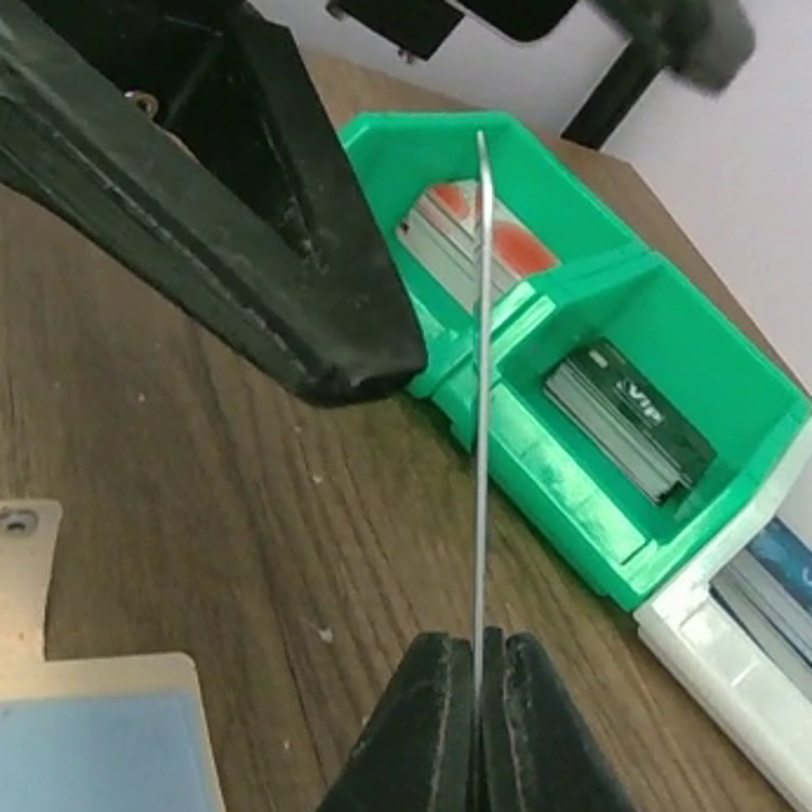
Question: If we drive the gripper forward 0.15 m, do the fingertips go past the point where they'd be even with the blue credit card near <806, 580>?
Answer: no

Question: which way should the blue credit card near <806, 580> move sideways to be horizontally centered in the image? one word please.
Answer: left

